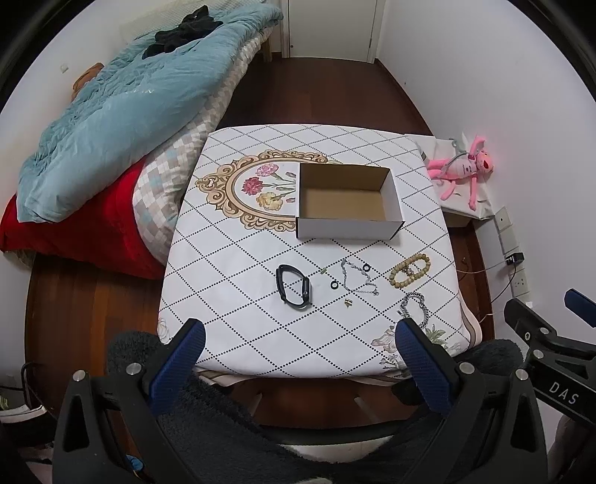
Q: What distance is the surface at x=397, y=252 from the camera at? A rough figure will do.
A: approx. 0.40 metres
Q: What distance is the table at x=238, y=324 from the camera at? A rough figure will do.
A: approx. 0.35 metres
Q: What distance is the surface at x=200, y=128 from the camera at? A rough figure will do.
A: approx. 0.55 metres
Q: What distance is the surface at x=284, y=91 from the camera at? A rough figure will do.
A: approx. 1.34 metres
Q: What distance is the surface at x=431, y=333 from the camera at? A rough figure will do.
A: approx. 0.34 metres
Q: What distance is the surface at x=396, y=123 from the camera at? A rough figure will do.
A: approx. 1.23 metres
